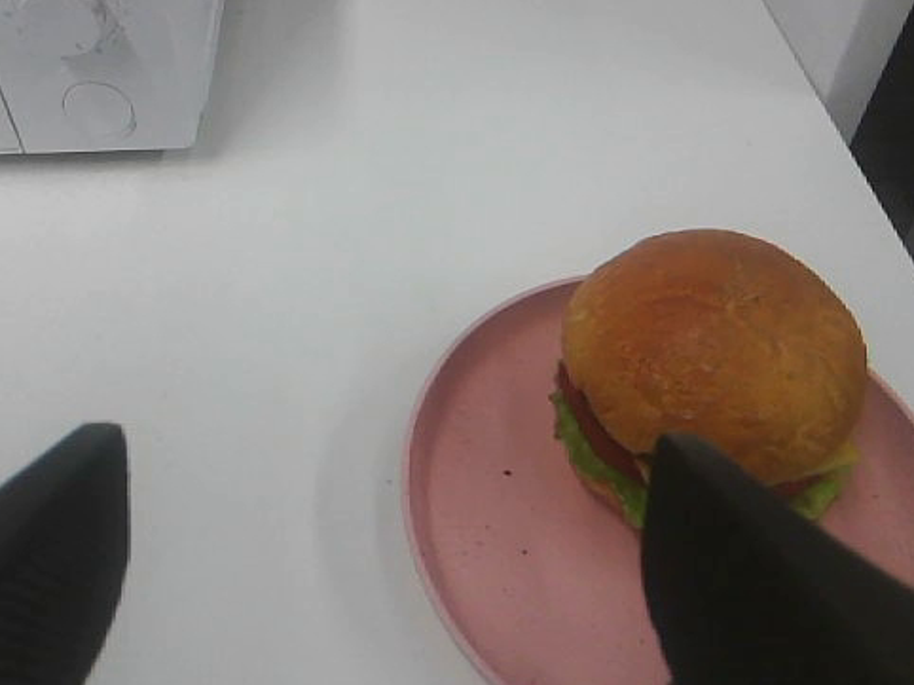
Estimate how far the pink round plate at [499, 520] sits to the left or right of the gripper tips. Roughly is fine.
=> right by 44 millimeters
How far should the end effector advance along its axis to be level with the pink round plate? Roughly is fine.
=> 203 millimeters
I need the distance between the fingertips and the burger. Roughly is fine.
=> 209 millimeters
